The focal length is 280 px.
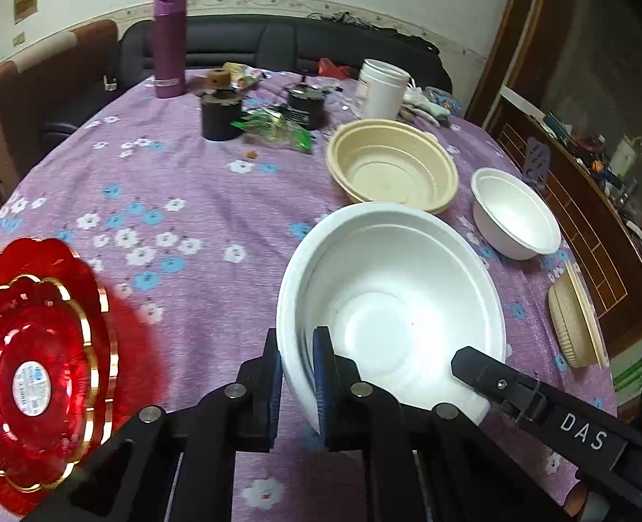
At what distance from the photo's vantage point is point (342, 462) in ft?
0.48

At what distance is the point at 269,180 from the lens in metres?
0.29

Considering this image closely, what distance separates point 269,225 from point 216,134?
0.17m

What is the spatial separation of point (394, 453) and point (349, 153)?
31.2 centimetres

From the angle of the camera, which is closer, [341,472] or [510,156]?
[341,472]

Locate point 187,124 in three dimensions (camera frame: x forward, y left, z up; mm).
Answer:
(343, 192, 203)

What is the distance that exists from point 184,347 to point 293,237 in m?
0.13

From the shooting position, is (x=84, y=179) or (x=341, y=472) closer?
(x=341, y=472)

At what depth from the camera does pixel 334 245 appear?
0.14 m

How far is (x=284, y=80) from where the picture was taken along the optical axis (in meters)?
0.48

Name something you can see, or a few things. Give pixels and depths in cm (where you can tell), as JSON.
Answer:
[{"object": "counter", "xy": [164, 201], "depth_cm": 24.3}, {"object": "red plate", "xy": [28, 356]}, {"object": "stacked beige bowls", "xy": [394, 174], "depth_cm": 32.7}, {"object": "smaller white bowl", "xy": [515, 220], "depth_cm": 34.1}]

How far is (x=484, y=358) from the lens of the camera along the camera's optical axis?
0.12 meters

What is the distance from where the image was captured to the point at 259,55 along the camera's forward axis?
106.8 centimetres

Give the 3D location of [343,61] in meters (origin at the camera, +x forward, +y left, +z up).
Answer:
(1.143, -0.134, 0.991)

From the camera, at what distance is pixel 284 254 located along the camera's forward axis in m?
0.24

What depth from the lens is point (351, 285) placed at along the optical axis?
0.528ft

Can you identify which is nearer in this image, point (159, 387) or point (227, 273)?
point (159, 387)

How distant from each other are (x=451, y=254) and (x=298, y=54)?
1382mm
